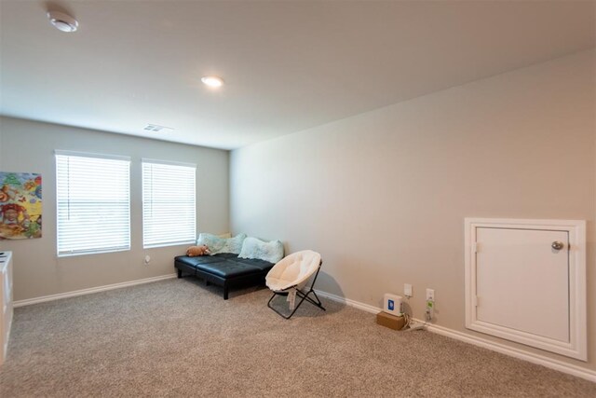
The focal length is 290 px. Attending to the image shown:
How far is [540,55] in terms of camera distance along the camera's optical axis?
219cm

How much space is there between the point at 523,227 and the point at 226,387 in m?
2.64

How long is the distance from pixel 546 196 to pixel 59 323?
483cm

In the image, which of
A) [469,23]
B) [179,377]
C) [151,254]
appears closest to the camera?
[469,23]

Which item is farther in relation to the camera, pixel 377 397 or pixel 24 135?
pixel 24 135

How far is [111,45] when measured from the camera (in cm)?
202

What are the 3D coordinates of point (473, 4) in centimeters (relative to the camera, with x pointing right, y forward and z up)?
(101, 164, 112)

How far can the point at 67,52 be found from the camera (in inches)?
83.4

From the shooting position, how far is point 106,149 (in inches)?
171

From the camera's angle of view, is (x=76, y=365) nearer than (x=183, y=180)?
Yes

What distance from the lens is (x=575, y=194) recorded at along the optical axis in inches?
85.0

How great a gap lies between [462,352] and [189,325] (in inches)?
104

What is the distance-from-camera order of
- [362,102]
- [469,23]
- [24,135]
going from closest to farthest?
1. [469,23]
2. [362,102]
3. [24,135]

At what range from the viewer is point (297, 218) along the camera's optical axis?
441cm

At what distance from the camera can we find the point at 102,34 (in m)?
1.89

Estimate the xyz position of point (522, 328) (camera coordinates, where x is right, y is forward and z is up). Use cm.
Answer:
(187, 238, -107)

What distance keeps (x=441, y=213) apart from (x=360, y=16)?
1.99 metres

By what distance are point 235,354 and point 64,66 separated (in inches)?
109

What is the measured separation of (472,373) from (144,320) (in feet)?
10.6

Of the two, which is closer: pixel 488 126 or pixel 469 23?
pixel 469 23

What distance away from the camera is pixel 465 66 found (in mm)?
2365

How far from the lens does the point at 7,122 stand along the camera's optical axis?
142 inches

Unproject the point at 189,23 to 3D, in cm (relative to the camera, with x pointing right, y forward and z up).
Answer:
(-68, 180, 110)
